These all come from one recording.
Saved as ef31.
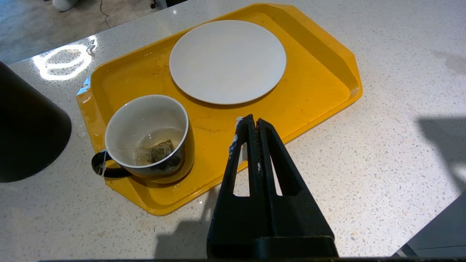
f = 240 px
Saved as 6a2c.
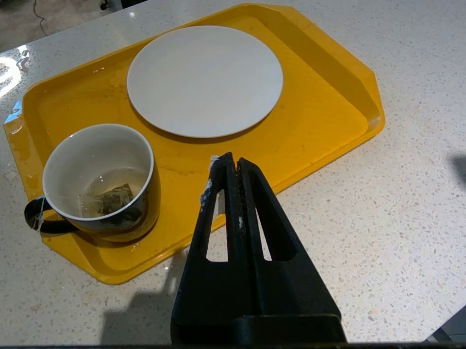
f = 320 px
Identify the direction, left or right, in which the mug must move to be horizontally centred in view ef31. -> Right.
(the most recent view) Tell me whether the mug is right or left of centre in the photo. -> Left.
